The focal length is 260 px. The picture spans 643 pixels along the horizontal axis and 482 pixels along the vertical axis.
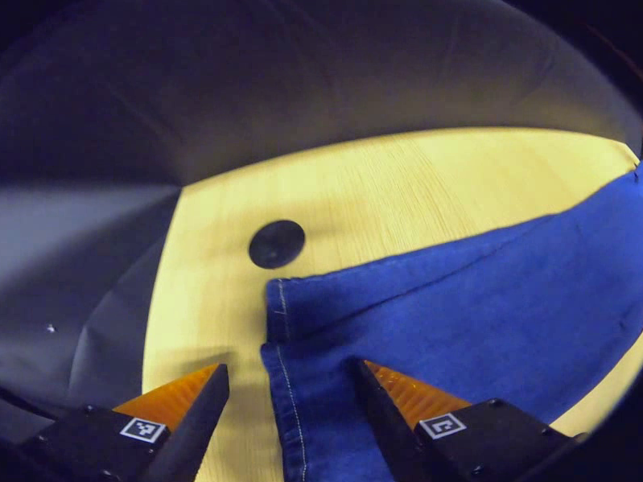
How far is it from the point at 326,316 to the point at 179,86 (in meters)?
0.253

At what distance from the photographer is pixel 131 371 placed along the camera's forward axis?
0.855ft

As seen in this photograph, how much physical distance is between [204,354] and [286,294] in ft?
0.265

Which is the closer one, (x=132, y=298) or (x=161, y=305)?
(x=161, y=305)

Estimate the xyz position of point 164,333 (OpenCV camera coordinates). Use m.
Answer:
(-0.129, 0.088, 0.173)

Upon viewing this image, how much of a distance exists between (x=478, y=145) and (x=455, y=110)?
54mm

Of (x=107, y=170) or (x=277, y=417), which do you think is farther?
(x=107, y=170)

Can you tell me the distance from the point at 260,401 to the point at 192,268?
0.478 feet

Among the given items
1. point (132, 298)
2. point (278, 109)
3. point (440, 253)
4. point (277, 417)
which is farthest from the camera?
point (132, 298)

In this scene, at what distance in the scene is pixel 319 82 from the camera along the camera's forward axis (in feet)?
0.651

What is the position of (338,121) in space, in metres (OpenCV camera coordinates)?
(0.022, -0.147, 0.251)

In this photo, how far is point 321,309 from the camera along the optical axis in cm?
16.4

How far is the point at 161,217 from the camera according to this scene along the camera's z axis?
31.1cm

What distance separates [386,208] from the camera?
21.1 centimetres

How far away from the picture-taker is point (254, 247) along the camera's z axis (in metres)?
0.212

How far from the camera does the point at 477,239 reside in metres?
0.172

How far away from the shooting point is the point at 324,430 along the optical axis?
4.31 inches

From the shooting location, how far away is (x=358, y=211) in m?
0.215

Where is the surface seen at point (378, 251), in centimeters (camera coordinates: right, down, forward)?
(4.2, 0.8, 18.6)

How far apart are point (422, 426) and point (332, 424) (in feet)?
0.238

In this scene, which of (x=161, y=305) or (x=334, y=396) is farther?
(x=161, y=305)

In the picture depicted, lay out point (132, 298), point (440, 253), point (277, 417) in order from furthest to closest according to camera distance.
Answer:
point (132, 298) > point (440, 253) > point (277, 417)

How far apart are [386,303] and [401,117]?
235 mm
